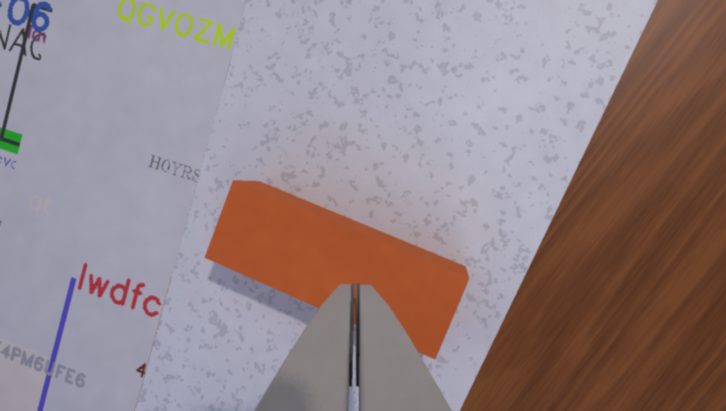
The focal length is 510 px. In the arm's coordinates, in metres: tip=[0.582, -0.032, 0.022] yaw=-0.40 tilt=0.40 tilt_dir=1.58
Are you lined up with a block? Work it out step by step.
Block: at (334, 255)
Where the gripper would land: (361, 289)
Offset right in the picture ≈ -0.010 m
Offset up in the picture ≈ 0.012 m
Picture right, in the arm's axes = (cos(yaw), sin(yaw)) = (cos(-0.40), sin(-0.40)) = (0.921, -0.389)
Picture up, in the arm's axes = (-sin(yaw), cos(yaw)) = (0.389, 0.921)
Move = offset right · picture right + offset up · picture up = -0.010 · (0.921, -0.389) + 0.012 · (0.389, 0.921) = (-0.005, 0.015) m
Target = tip + move = (0.582, -0.032) + (-0.005, 0.015) = (0.577, -0.017) m
Distance to move = √((-0.005)² + 0.015²) = 0.016 m
Lined up (within 0.02 m)? 0.016 < 0.02, so yes
